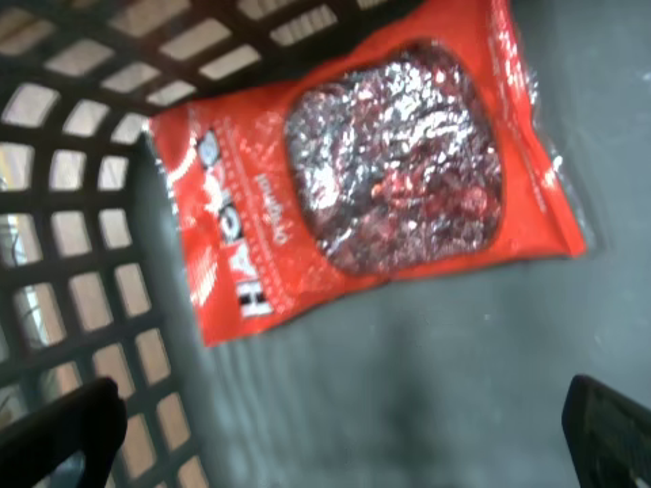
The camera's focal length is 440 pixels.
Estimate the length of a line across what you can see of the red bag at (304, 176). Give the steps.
True span ≈ 15.8 cm
Edge pixels: (178, 207), (530, 121)
Apparent span = √((530 - 178)² + (207 - 121)²) = 362 px
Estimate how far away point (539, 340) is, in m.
0.180
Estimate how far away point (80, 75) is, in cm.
16.5
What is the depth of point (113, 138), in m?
0.206
